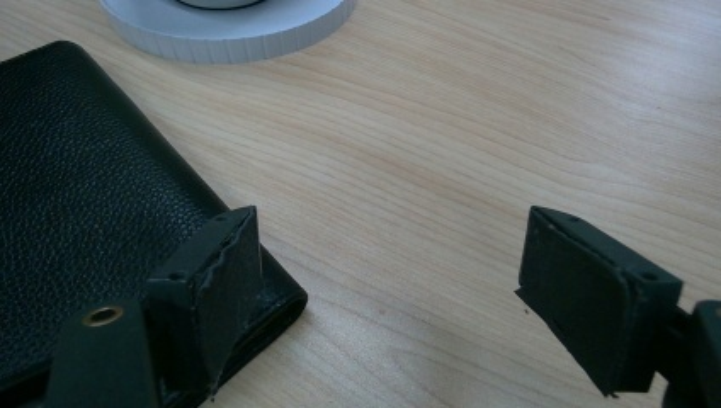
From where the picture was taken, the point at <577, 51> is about 0.24m away.
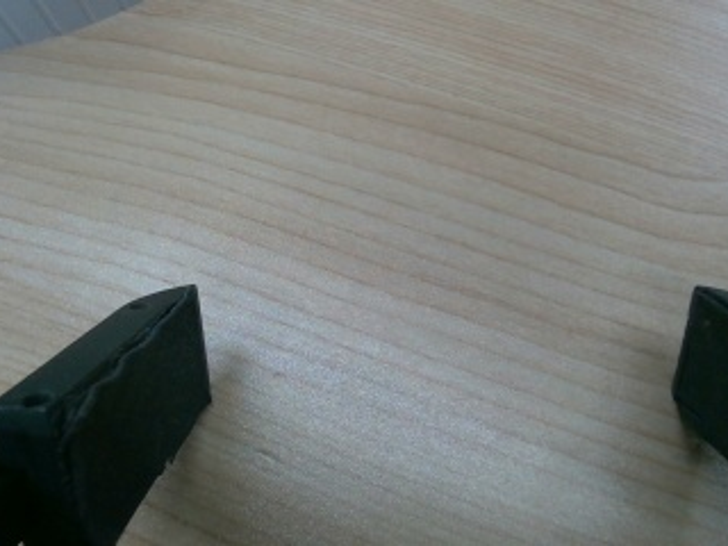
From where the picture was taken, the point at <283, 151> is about 0.12m away.
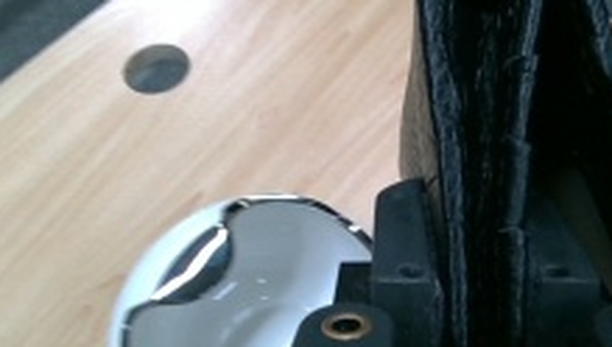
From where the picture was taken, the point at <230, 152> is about 0.43m away.
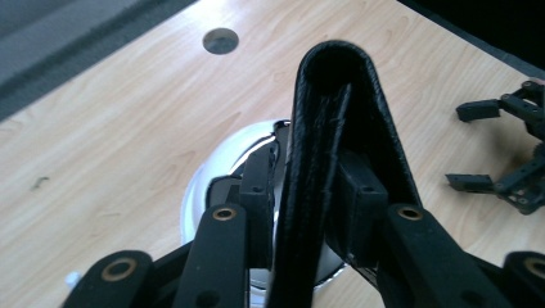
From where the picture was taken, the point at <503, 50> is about 1.14m away.
